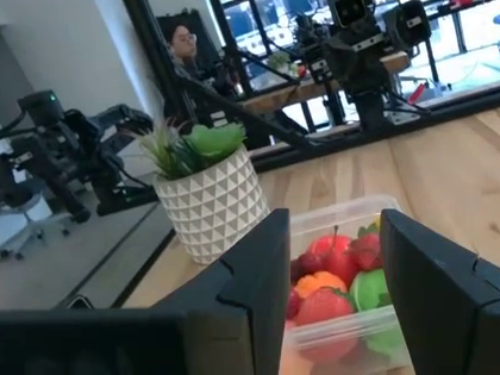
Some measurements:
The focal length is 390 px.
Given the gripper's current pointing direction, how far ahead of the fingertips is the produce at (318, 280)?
16.5 centimeters.
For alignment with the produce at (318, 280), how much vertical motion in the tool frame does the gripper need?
14.8 centimeters down.
